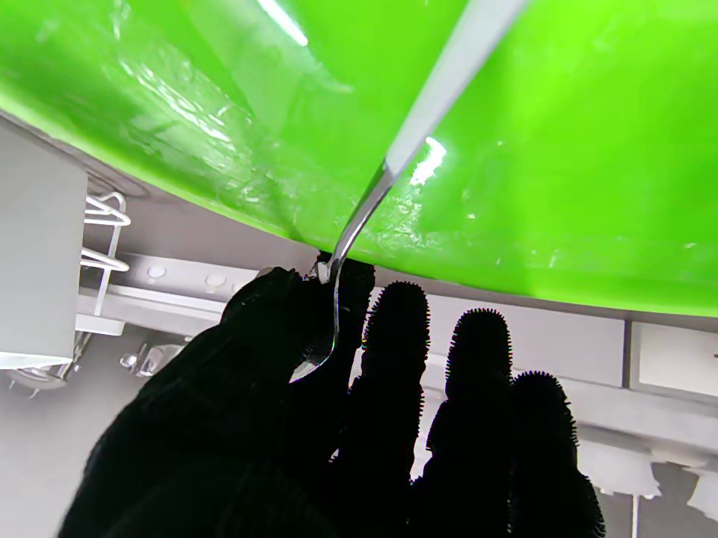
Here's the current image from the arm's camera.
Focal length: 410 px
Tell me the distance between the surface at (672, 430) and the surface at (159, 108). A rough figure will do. about 37cm
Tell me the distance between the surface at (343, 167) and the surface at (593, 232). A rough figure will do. about 6cm
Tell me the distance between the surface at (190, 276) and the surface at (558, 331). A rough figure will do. about 41cm
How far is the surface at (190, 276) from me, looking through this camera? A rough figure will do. about 50cm
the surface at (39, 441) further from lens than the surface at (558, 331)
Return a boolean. true
